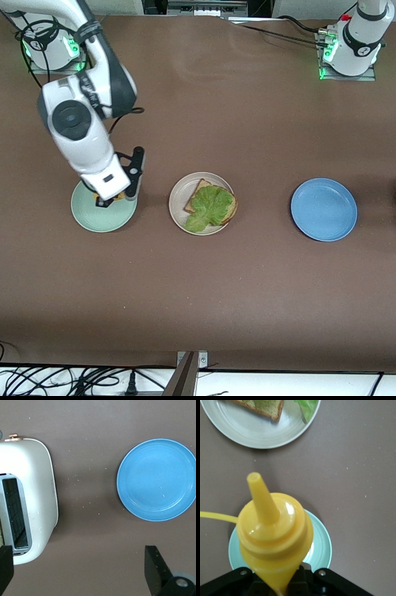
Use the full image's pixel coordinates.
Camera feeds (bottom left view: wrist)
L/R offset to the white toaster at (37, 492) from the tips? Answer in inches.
3.5 in left.
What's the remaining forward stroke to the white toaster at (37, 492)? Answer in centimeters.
About 22.6 cm.
